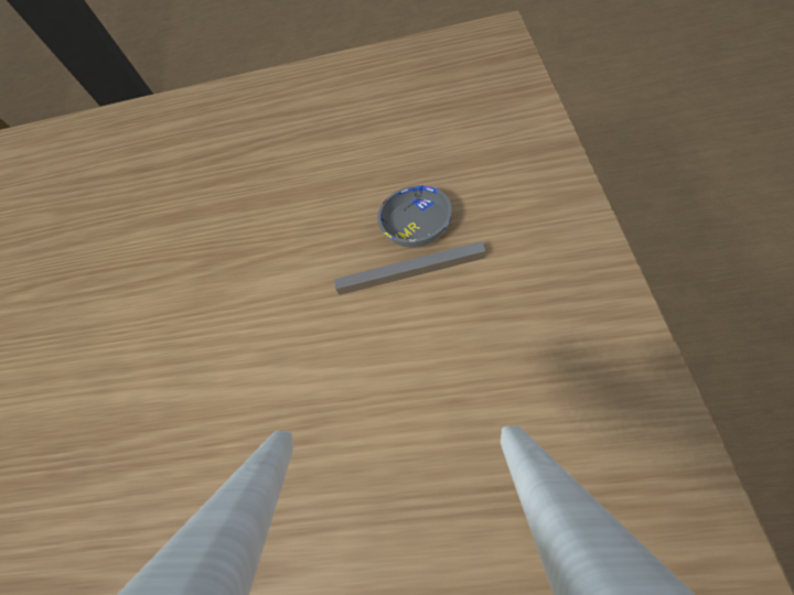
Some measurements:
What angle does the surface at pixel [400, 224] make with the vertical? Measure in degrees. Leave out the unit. 90
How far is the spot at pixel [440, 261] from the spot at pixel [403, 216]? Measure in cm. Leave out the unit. 6
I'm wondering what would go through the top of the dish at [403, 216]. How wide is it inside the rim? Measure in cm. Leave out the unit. 5
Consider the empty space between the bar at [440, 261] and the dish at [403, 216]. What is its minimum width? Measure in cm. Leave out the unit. 1
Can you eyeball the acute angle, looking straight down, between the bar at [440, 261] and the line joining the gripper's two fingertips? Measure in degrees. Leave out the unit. 9
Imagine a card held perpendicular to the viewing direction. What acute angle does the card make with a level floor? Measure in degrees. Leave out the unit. 32
